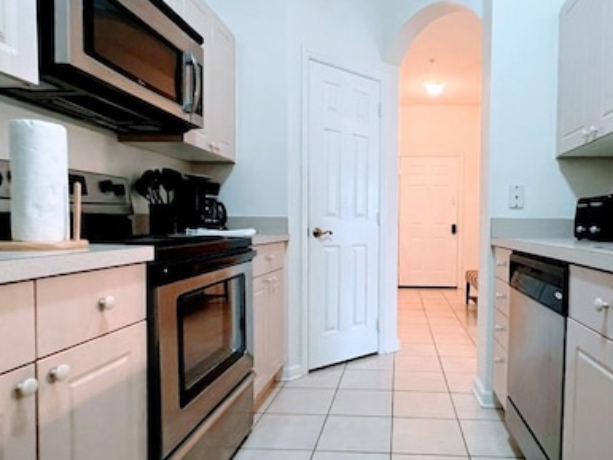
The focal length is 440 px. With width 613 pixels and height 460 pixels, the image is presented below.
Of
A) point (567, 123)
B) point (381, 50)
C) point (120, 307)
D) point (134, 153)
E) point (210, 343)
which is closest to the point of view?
point (120, 307)

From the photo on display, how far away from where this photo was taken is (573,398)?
1130mm

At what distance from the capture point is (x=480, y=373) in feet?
7.69

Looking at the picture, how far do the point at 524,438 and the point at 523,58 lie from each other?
6.18 feet

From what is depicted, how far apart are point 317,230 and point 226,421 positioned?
4.63 ft

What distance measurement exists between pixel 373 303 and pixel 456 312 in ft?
6.23

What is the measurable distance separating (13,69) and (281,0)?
6.13 ft

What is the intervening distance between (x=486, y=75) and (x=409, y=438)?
197 centimetres

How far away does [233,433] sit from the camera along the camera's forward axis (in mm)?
1848

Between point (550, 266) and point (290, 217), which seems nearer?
point (550, 266)

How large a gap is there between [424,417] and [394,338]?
119 centimetres

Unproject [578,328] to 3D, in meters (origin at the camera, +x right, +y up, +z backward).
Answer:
(0.77, -0.28, -1.13)

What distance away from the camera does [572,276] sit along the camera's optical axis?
1188 mm

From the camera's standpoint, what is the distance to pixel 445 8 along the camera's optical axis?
2840mm

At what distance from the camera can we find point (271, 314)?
8.29 ft

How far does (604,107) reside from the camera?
1.62 m

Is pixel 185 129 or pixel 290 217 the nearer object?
pixel 185 129

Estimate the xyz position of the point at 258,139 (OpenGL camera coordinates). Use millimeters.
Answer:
(-269, 564, -2864)

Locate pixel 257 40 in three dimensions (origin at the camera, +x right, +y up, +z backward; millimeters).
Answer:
(-275, 1172, -2859)

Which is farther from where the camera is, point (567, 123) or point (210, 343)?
point (567, 123)

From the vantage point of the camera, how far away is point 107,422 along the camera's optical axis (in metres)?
1.15

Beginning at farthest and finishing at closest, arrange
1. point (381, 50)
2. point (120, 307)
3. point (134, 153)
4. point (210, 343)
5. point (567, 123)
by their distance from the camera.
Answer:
1. point (381, 50)
2. point (134, 153)
3. point (567, 123)
4. point (210, 343)
5. point (120, 307)

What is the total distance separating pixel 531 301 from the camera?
1.52 metres
